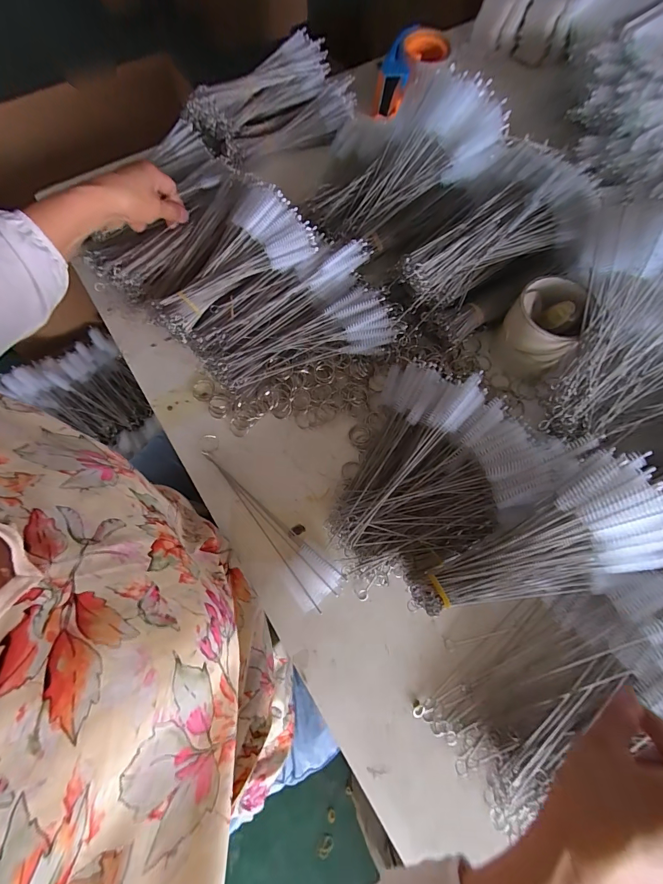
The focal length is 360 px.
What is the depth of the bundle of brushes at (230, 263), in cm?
43.0
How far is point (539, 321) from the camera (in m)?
0.367
